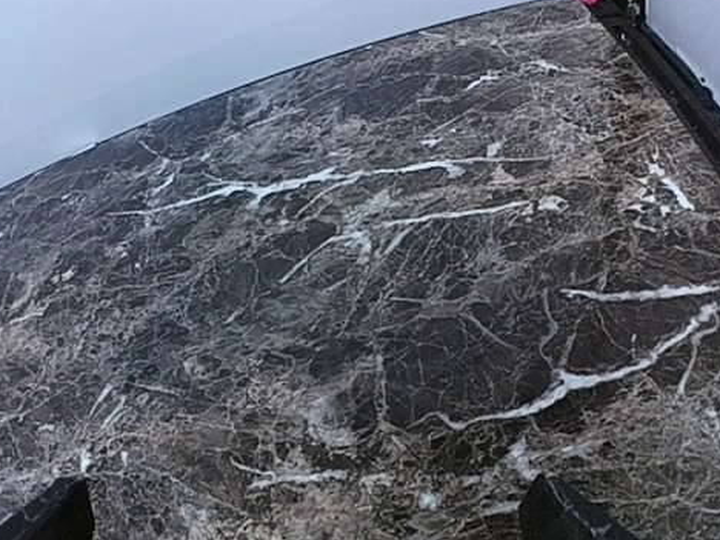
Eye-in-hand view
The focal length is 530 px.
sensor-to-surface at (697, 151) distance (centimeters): 26.5
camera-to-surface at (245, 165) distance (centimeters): 37.5
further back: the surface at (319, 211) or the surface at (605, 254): surface at (319, 211)
